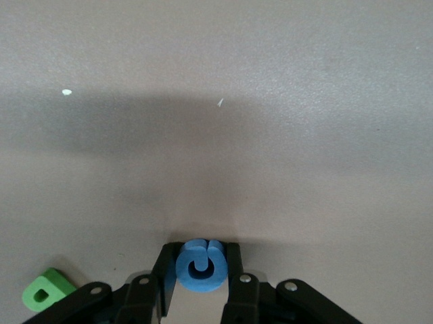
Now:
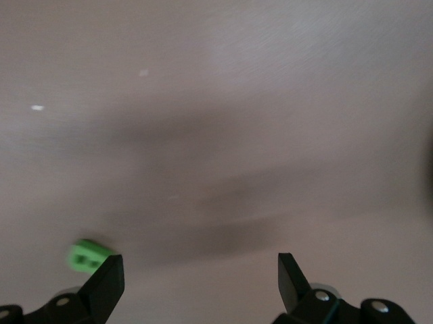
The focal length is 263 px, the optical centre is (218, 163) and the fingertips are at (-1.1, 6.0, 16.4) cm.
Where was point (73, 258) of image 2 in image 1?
[35, 294]
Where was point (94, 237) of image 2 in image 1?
[64, 267]
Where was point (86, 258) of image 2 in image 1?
[48, 295]
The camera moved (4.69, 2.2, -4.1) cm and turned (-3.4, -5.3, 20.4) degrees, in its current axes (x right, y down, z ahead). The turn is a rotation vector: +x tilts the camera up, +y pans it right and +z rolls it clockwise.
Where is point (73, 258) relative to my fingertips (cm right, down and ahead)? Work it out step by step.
Same point in image 1: (35, 294)
Lens distortion: small
Corrected for the turn = (35, 294) rotated by (3.4, 5.3, -20.4) degrees = (122, 316)
Shift in y = 316 - 258 = 58 px
Pixels from centre = 316 - 163 = 153 px
Depth = (focal length * move down - pixels from centre * move ahead) / shift = (263 * 2.2 - 153 * (-4.1)) / 58 = (578.6 - (-627.3)) / 58 = 1205.9 / 58 = 20.8 cm
Right of the camera ~ -11.6 cm
Down from the camera ~ 7.7 cm
From the fingertips = (right, down, depth) - fingertips = (-11.6, 7.7, 20.8) - (-1.1, 6.0, 16.4) = (-10.5, 1.7, 4.4) cm
Between the fingers? no
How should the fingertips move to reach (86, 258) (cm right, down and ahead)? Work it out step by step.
Same point in image 1: (48, 295)
Lens distortion: small
Corrected for the turn = (48, 295) rotated by (3.4, 5.3, -20.4) degrees = (133, 314)
Shift in y = 314 - 258 = 56 px
Pixels from centre = 314 - 163 = 151 px
Depth = (focal length * move down - pixels from centre * move ahead) / shift = (263 * 2.2 - 151 * (-4.1)) / 56 = (578.6 - (-619.1)) / 56 = 1197.7 / 56 = 21.4 cm
Right of the camera ~ -10.9 cm
Down from the camera ~ 7.9 cm
From the fingertips = (right, down, depth) - fingertips = (-10.9, 7.9, 21.4) - (-1.1, 6.0, 16.4) = (-9.8, 1.9, 5.0) cm
Between the fingers? no
